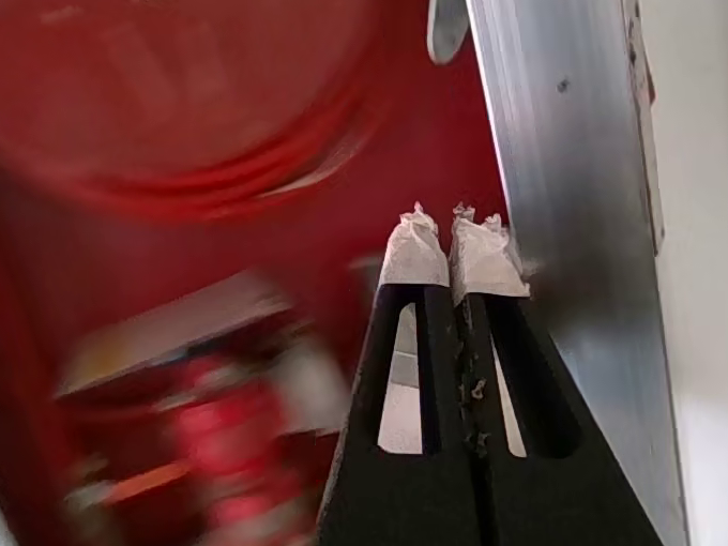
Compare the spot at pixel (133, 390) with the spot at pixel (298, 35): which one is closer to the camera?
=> The spot at pixel (298, 35).
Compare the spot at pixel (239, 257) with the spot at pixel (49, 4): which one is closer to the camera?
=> The spot at pixel (49, 4).
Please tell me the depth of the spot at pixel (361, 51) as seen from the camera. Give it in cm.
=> 57.6cm.
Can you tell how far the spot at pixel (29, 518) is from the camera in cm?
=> 62.6cm.
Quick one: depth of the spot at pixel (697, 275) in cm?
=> 65.5cm.
